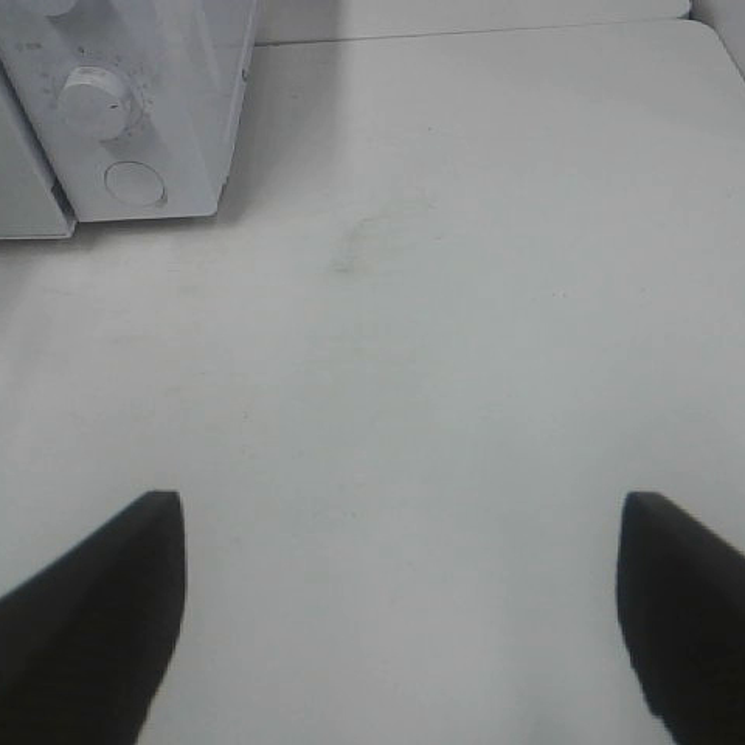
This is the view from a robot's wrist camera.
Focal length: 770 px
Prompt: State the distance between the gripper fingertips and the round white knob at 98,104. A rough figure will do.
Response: The gap is 39 cm.

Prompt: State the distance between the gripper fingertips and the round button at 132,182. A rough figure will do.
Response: The gap is 43 cm.

